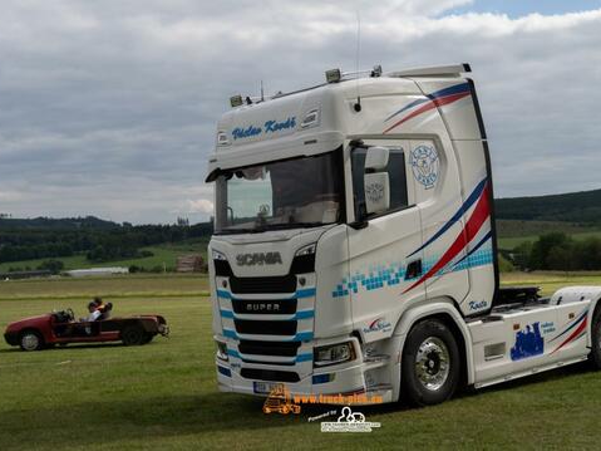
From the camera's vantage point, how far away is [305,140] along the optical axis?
1001cm

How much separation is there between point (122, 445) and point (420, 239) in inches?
171

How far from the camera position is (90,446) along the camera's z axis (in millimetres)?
9090

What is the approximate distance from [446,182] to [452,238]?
29.1 inches

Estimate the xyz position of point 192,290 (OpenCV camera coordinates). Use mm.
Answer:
(-9205, 5568, 69712)

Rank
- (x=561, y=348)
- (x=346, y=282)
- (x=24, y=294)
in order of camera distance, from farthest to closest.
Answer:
1. (x=24, y=294)
2. (x=561, y=348)
3. (x=346, y=282)

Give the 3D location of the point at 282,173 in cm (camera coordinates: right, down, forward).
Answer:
(-22, -65, 1034)

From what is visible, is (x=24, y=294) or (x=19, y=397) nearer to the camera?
(x=19, y=397)

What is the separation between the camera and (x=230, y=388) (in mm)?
10740

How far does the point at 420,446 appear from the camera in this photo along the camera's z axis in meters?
7.99

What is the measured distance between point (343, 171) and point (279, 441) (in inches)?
126

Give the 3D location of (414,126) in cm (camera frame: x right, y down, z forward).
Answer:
(150, -130, 1061)

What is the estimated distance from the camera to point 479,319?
11.0 m

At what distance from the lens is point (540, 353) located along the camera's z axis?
38.1ft

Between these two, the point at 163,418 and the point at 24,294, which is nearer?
the point at 163,418

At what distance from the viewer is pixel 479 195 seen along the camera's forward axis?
1114 cm

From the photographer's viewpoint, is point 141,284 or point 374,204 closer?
point 374,204

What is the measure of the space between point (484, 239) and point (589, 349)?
108 inches

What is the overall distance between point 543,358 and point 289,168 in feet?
15.5

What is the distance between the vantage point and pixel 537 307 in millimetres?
12204

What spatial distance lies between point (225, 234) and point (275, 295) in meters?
1.40

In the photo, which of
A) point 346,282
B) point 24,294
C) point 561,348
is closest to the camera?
point 346,282

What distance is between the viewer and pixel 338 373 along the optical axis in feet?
31.3
